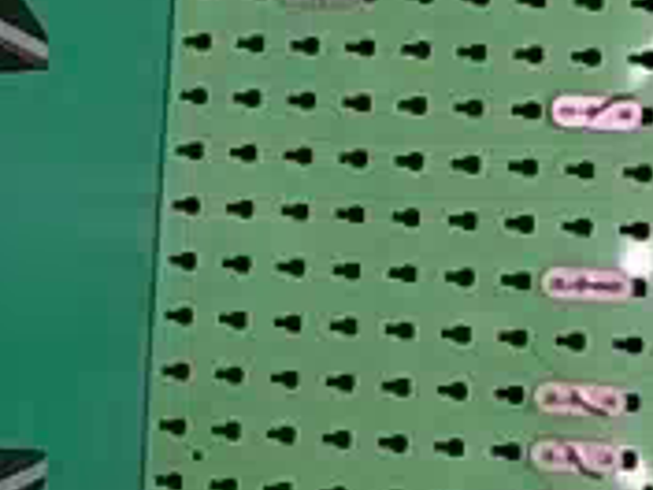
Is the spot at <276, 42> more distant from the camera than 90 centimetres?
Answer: no
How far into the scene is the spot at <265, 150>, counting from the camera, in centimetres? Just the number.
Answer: 72.7
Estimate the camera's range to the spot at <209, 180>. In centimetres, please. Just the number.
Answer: 73.5
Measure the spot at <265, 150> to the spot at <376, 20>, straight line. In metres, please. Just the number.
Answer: 0.152
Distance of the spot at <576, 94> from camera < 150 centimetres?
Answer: yes
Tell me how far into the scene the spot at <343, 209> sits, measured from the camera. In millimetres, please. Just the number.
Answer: 724
